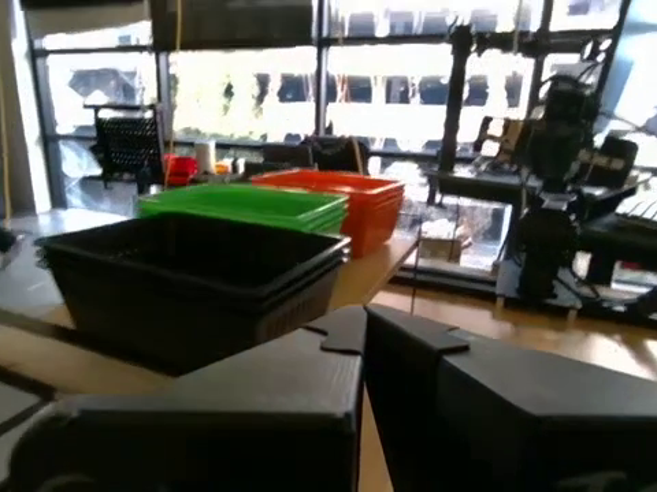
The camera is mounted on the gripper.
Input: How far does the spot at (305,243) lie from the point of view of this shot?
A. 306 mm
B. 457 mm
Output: A
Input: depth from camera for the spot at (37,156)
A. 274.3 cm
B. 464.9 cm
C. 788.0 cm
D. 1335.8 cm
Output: B
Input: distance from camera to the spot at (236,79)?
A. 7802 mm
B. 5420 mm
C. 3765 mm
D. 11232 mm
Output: C
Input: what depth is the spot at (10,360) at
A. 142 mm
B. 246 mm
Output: B
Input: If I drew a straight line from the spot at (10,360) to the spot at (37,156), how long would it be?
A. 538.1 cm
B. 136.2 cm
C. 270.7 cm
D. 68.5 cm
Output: A
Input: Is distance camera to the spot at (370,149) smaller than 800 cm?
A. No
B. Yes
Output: B
